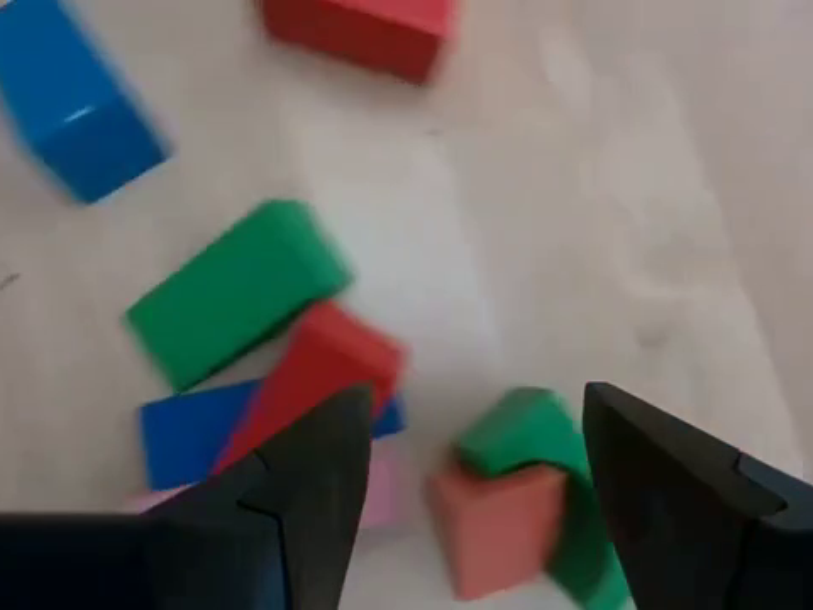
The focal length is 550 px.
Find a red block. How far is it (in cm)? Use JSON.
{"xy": [387, 34], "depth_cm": 16.3}
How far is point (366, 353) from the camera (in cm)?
14.2
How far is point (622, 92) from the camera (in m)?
0.200
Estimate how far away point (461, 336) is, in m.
0.180
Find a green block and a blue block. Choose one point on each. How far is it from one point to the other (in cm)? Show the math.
Green block: pixel (271, 268), depth ≈ 15.3 cm
Blue block: pixel (78, 124), depth ≈ 14.8 cm
Gap across the image ≈ 6.5 cm
Depth gap = 15.3 − 14.8 = 0.5 cm
Total distance = √(gap across the image² + depth gap²) = √(6.5² + 0.5²) = 6.5 cm
